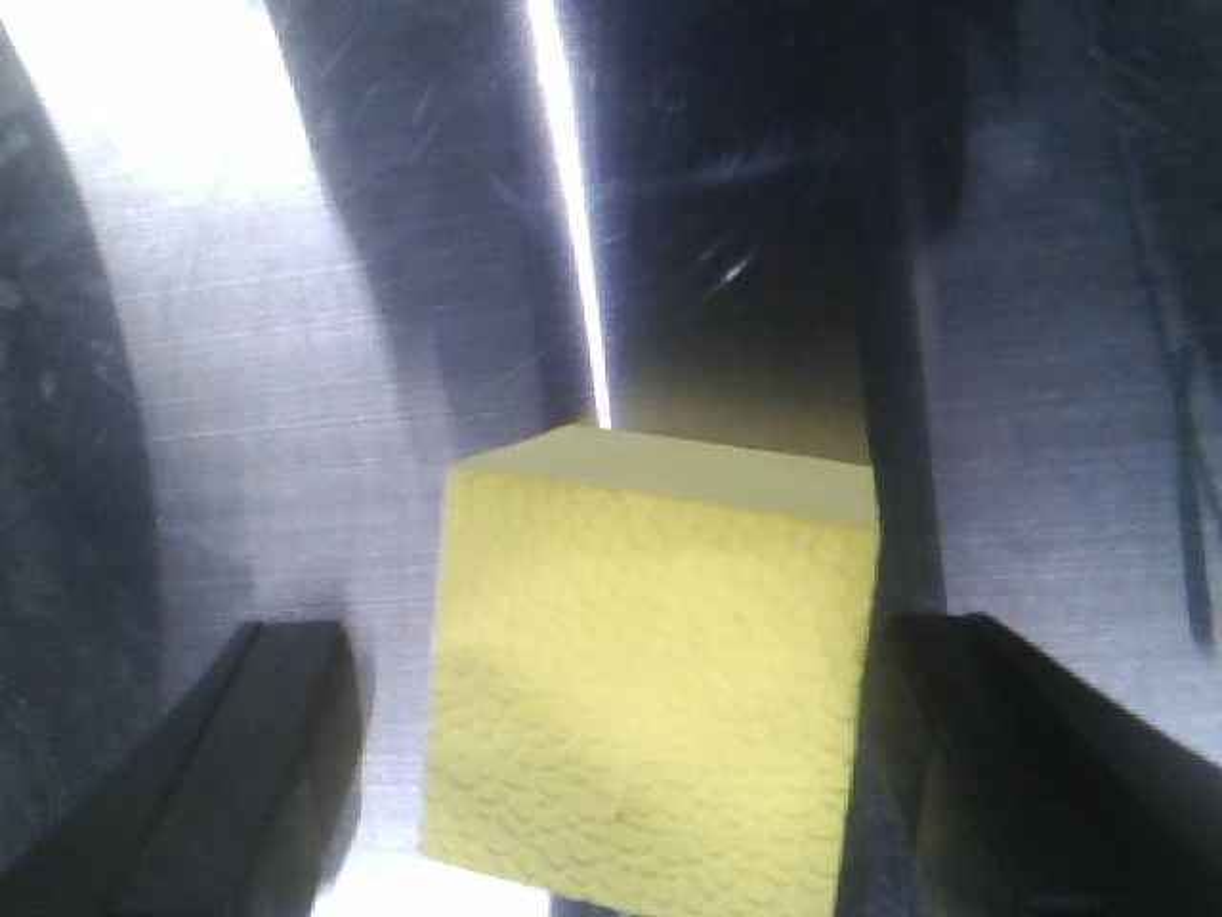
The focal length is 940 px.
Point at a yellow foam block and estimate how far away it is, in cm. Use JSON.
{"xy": [655, 602], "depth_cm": 10.7}
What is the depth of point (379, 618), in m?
0.206
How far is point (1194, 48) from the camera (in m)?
0.155
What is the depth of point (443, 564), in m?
0.113
